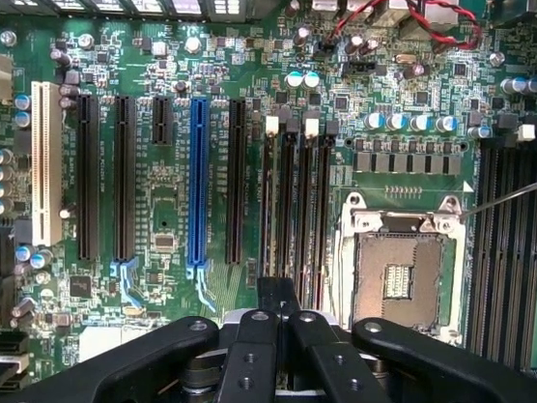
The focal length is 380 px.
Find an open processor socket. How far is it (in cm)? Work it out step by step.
Location: (406, 278)
Opposite edges: (330, 266), (463, 270)
Size in pixels = √((463 - 330)² + (270 - 266)²) = 133 px
True size ≈ 7.9 cm
Distance from the camera = focal length · true size / size in pixels = 380 · 7.9 / 133 = 22.6 cm
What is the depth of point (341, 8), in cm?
20.1
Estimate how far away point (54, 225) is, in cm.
20.4
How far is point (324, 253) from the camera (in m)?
0.216
